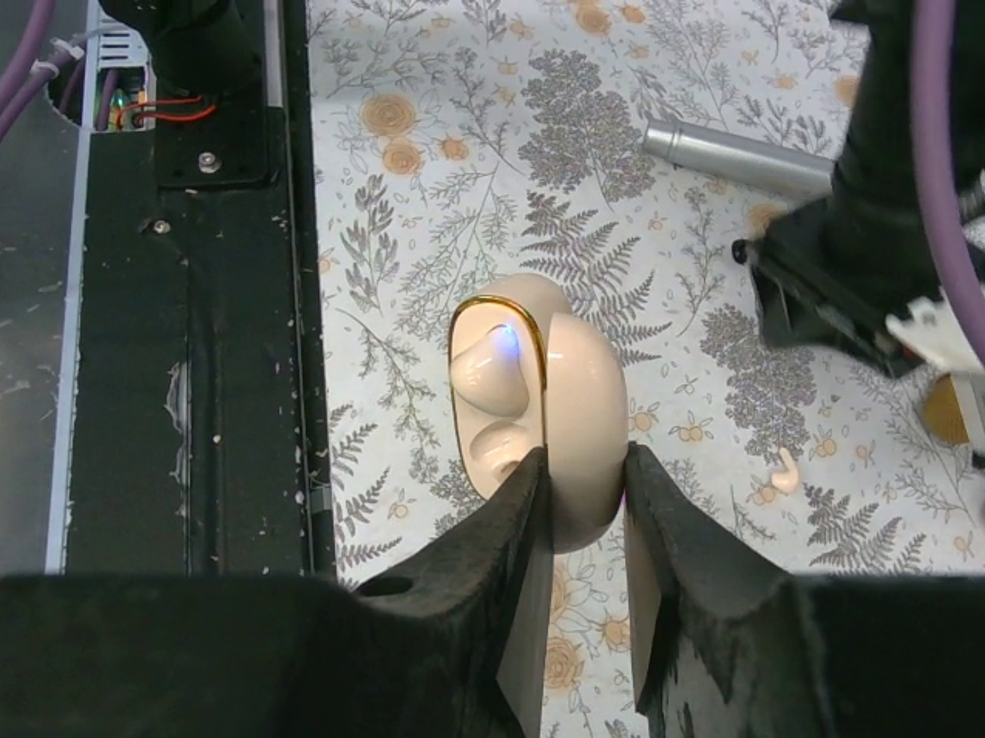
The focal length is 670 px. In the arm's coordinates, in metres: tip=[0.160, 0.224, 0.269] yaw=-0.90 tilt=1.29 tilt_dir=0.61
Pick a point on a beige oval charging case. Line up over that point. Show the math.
Beige oval charging case: at (538, 382)
Spot straight below the gripper: (587, 460)
Gap right in the picture ≈ -0.013 m
Gap up in the picture ≈ 0.011 m
Picture right, in the arm's axes = (cos(yaw), sin(yaw)) = (cos(-0.90), sin(-0.90)) = (0.622, -0.783)
Picture up, in the arm's axes = (-sin(yaw), cos(yaw)) = (0.783, 0.622)
Move = gap right × picture right + gap up × picture up = -0.013 × (0.622, -0.783) + 0.011 × (0.783, 0.622) = (0.001, 0.017) m
New position = tip + move = (0.160, 0.224) + (0.001, 0.017) = (0.161, 0.241) m
Distance to move = √(0.001² + 0.017²) = 0.017 m
Lined up before moving (within 0.02 m)? 0.017 < 0.02, so yes
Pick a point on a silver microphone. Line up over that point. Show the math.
Silver microphone: at (774, 169)
Spot straight below the gripper: (587, 460)
Gap right in the picture ≈ 0.183 m
Gap up in the picture ≈ 0.304 m
Picture right, in the arm's axes = (cos(yaw), sin(yaw)) = (cos(-0.90), sin(-0.90)) = (0.622, -0.783)
Picture up, in the arm's axes = (-sin(yaw), cos(yaw)) = (0.783, 0.622)
Move = gap right × picture right + gap up × picture up = 0.183 × (0.622, -0.783) + 0.304 × (0.783, 0.622) = (0.352, 0.046) m
New position = tip + move = (0.160, 0.224) + (0.352, 0.046) = (0.512, 0.270) m
Distance to move = √(0.352² + 0.046²) = 0.355 m
Lined up before moving (within 0.02 m)? 0.355 ≥ 0.02, so no
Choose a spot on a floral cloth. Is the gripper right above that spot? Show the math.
Floral cloth: at (487, 99)
Spot straight below the gripper: (587, 460)
Gap right in the picture ≈ -0.037 m
Gap up in the picture ≈ 0.364 m
Picture right, in the arm's axes = (cos(yaw), sin(yaw)) = (cos(-0.90), sin(-0.90)) = (0.622, -0.783)
Picture up, in the arm's axes = (-sin(yaw), cos(yaw)) = (0.783, 0.622)
Move = gap right × picture right + gap up × picture up = -0.037 × (0.622, -0.783) + 0.364 × (0.783, 0.622) = (0.262, 0.255) m
New position = tip + move = (0.160, 0.224) + (0.262, 0.255) = (0.422, 0.479) m
Distance to move = √(0.262² + 0.255²) = 0.366 m
Lined up (within 0.02 m)? 0.366 ≥ 0.02, so no
